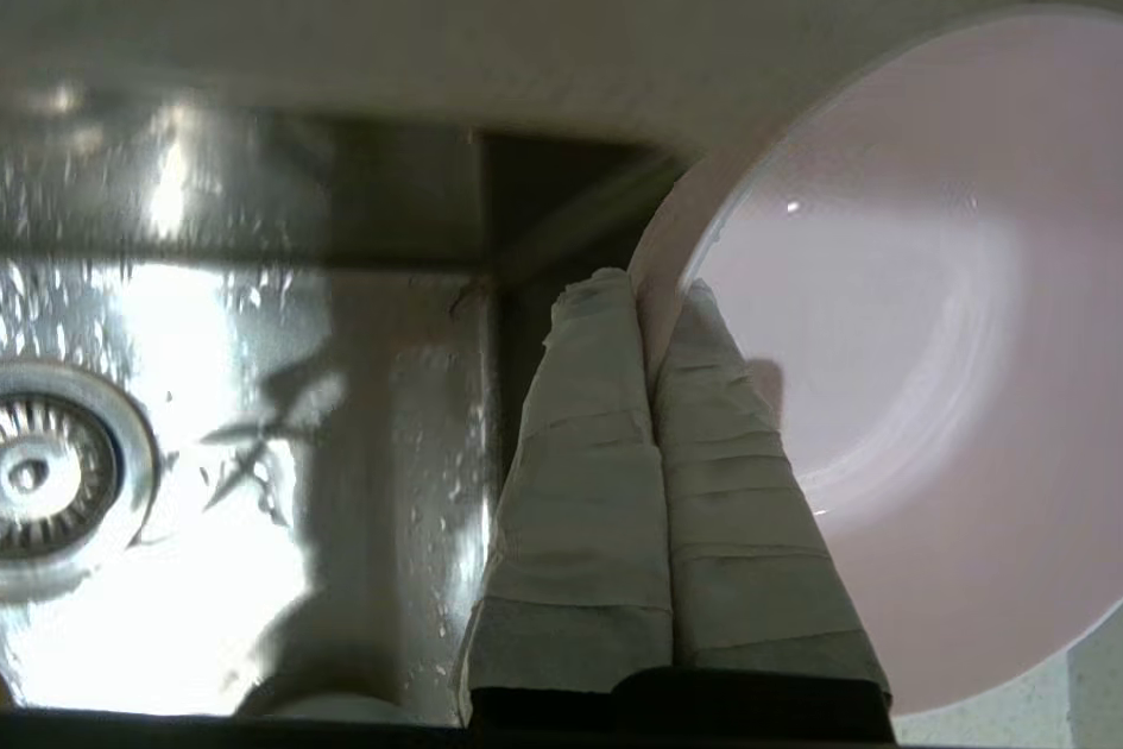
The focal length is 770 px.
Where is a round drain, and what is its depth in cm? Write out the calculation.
Position in the image: (13, 458)
Opposite edges: (10, 362), (10, 596)
Size in pixels = 596 − 362 = 234 px
True size ≈ 11.3 cm
Depth = focal length × true size / size in pixels = 770 × 11.3 / 234 = 37.2 cm
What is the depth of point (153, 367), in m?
0.393
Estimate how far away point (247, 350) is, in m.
0.410
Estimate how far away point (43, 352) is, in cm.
37.5
